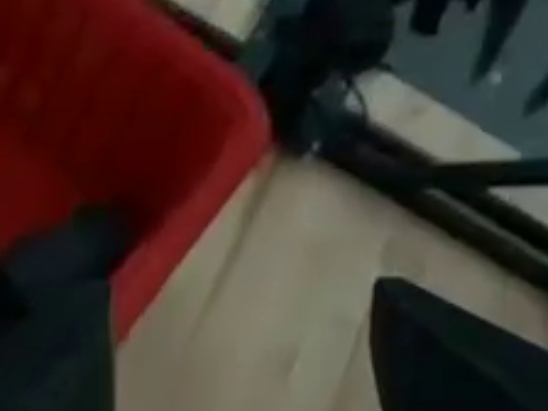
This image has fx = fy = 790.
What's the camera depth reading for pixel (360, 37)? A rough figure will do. 727 mm
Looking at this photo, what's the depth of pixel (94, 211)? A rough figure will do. 614 mm
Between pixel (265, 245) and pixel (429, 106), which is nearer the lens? pixel (265, 245)
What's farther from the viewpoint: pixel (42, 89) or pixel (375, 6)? pixel (375, 6)
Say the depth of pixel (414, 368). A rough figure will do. 94 mm
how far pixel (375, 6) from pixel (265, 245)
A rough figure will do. 240 mm
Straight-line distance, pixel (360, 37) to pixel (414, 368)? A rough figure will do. 659 mm
